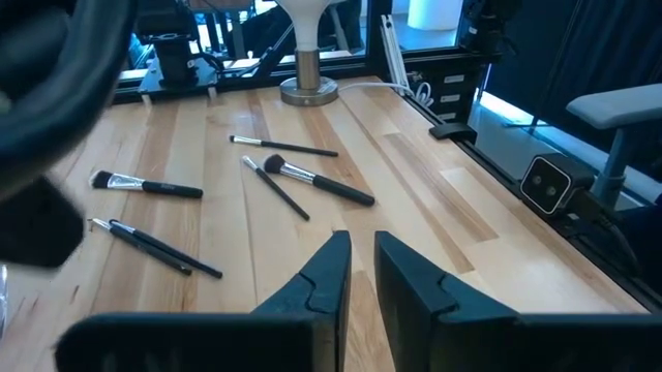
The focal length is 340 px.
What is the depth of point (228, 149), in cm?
43.5
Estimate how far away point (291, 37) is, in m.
0.57
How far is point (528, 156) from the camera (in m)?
1.89
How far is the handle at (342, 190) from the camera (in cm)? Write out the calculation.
True size ≈ 7.1 cm
Edges: (313, 179), (374, 202)
Size in the image = √((374 - 313)² + (202 - 179)²) = 65 px
Distance = focal length × true size / size in the image = 340 × 7.1 / 65 = 37.1 cm
